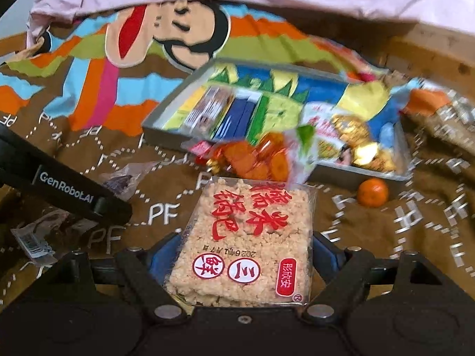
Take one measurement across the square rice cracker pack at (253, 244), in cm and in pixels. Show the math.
Actual span ≈ 6.3 cm
Edge pixels: (183, 239), (311, 249)
Apparent span = √((311 − 183)² + (249 − 239)²) = 128 px
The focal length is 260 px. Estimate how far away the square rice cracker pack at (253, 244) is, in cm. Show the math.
Distance = focal length × actual span ÷ apparent span = 260 × 6.3 ÷ 128 = 12.8 cm
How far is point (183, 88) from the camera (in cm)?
42.0
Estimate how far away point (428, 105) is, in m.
0.346
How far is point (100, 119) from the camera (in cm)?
36.1
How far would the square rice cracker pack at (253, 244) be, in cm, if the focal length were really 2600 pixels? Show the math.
Distance = focal length × actual span ÷ apparent span = 2600 × 6.3 ÷ 128 = 128.0 cm
